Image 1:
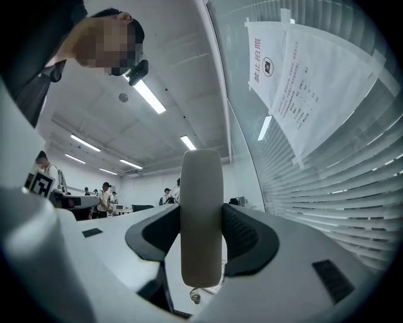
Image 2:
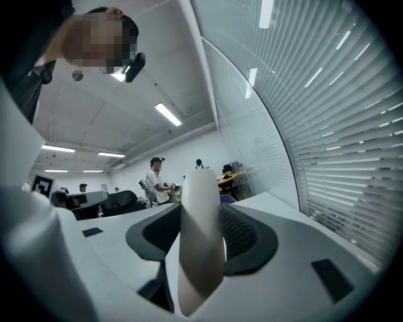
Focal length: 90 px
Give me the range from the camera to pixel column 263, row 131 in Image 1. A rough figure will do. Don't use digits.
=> Forty-five centimetres.
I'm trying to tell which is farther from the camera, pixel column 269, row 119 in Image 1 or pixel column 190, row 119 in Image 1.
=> Pixel column 190, row 119 in Image 1.
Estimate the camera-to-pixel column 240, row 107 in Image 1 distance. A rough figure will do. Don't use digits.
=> Seventy-four centimetres.
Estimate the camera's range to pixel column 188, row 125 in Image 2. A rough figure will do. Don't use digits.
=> Four hundred twenty-five centimetres.
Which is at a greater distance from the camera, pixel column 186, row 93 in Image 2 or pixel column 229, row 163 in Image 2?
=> Pixel column 229, row 163 in Image 2.
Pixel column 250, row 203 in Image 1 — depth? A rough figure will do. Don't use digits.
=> One hundred thirteen centimetres.
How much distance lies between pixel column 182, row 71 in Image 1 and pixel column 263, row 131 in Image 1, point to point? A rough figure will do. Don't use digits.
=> Two hundred twenty-three centimetres.
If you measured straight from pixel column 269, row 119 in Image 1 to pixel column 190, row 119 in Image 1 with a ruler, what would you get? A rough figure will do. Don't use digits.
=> Two hundred ninety-two centimetres.
